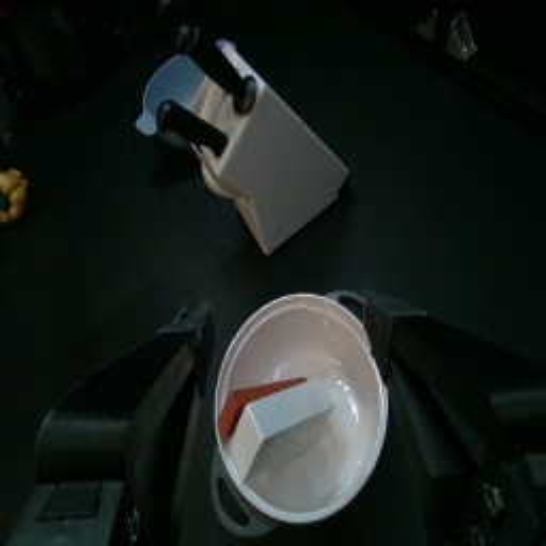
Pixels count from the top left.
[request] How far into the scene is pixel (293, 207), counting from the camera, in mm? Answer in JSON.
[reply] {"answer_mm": 329}
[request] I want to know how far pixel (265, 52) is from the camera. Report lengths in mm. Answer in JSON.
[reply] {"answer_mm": 550}
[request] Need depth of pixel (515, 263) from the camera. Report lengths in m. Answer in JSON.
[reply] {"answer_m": 0.292}
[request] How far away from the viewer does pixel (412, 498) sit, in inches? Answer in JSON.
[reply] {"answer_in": 9.0}
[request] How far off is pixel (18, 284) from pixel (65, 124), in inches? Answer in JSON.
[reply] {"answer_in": 10.6}
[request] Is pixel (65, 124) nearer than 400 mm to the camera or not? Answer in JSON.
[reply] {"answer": false}
